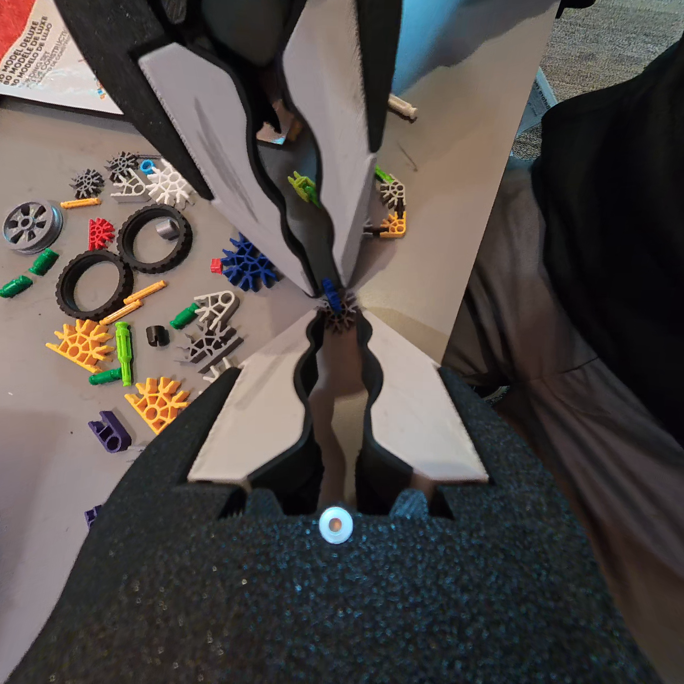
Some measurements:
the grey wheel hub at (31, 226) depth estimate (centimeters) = 18.4
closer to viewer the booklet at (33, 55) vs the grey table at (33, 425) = grey table
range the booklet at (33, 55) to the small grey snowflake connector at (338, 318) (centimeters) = 31.9
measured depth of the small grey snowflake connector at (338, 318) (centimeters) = 15.4
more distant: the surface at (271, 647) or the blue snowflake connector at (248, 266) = blue snowflake connector at (248, 266)
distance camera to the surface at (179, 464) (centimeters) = 6.6
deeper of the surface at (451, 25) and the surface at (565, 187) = surface at (565, 187)
